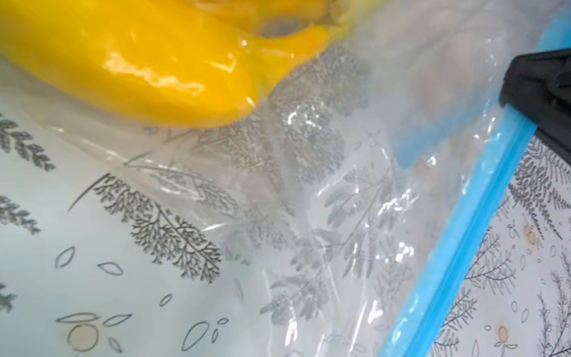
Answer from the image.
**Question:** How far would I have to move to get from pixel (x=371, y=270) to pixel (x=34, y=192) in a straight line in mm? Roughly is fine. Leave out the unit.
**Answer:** 128

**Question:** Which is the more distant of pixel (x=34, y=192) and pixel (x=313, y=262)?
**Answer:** pixel (x=313, y=262)

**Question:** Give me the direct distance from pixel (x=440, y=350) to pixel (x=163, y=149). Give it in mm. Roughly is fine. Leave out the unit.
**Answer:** 149

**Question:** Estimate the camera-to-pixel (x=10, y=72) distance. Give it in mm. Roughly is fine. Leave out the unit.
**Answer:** 141

